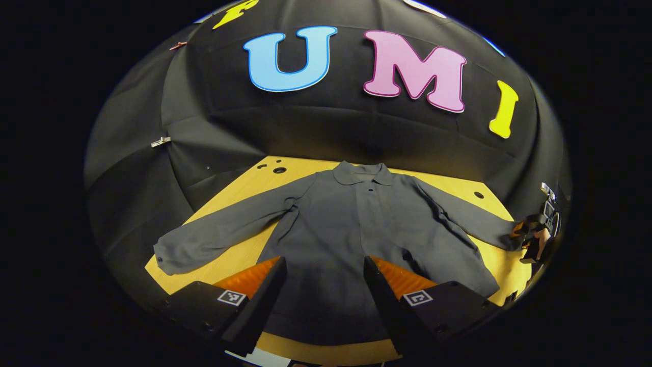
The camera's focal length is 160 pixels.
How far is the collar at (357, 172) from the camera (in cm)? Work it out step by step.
Physical size ≈ 22.1 cm
Edges: (332, 172), (392, 173)
Apparent size = √((392 − 332)² + (173 − 172)²) = 60 px
Distance from the camera = focal length × physical size ÷ apparent size = 160 × 22.1 ÷ 60 = 58.9 cm
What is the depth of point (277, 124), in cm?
56.8
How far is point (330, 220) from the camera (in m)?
0.360
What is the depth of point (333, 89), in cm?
42.5
